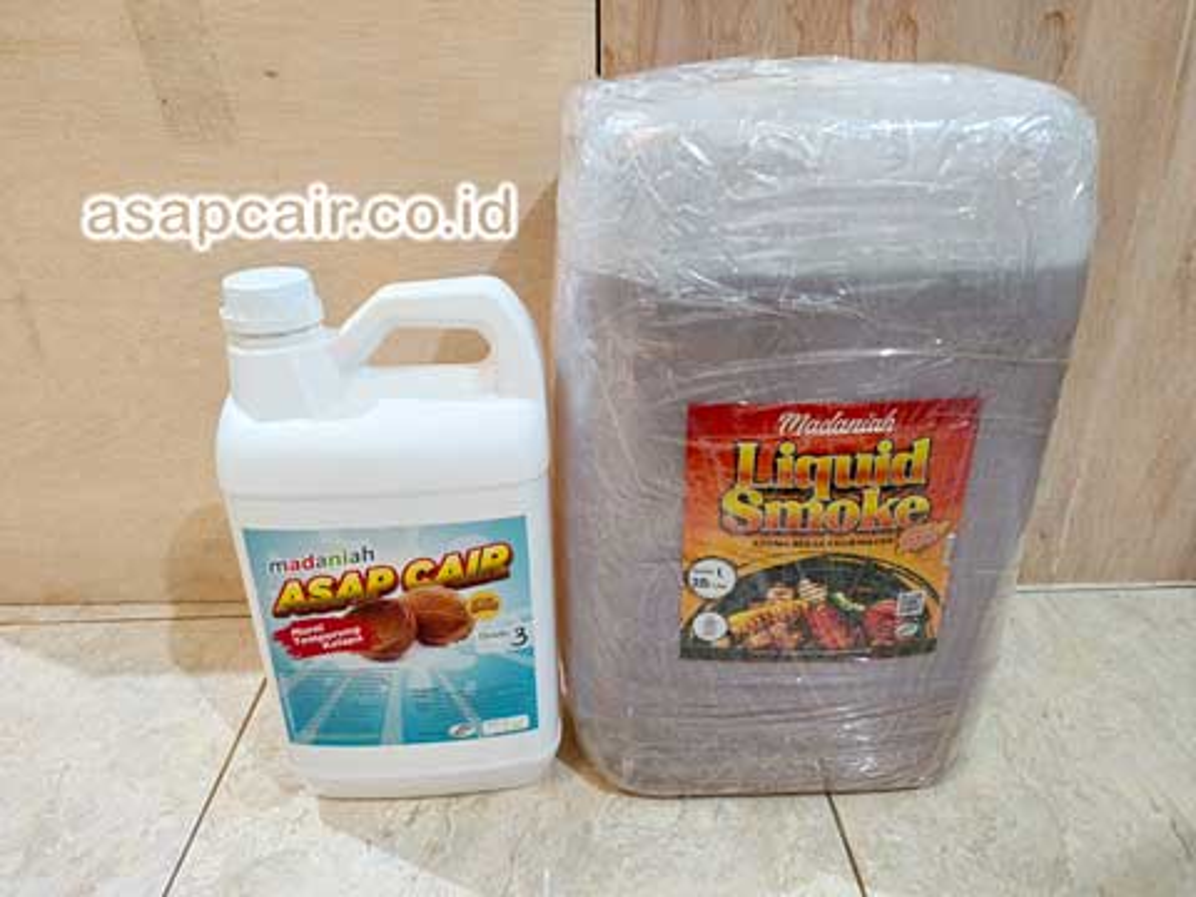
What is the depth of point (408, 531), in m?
0.43
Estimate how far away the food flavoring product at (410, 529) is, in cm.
49.8
